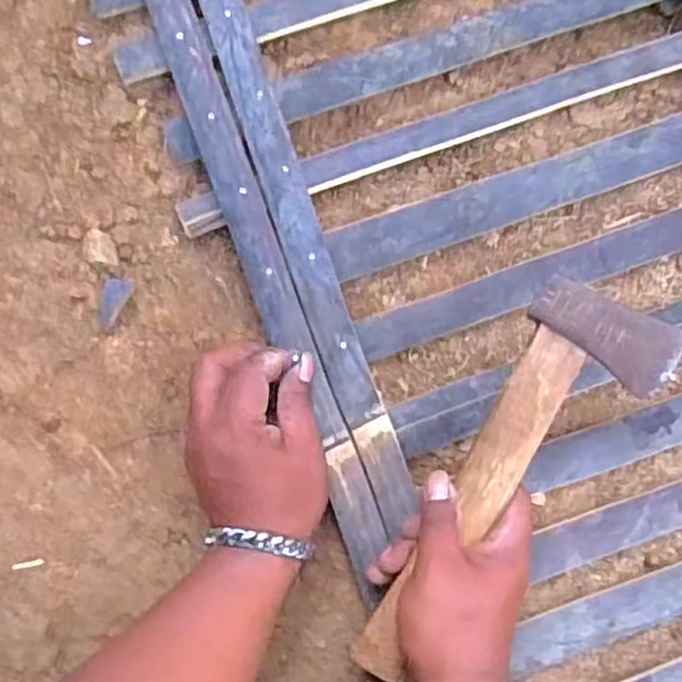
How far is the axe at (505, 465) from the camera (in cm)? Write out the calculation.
Edges: (654, 318), (353, 662)
Physical span ~ 27.9 cm
Span in the image = sqrt((654 - 353)**2 + (662 - 318)**2) = 457 px
Focal length ~ 700 px
Distance = focal length * physical span / span in the image = 700 * 27.9 / 457 = 42.7 cm
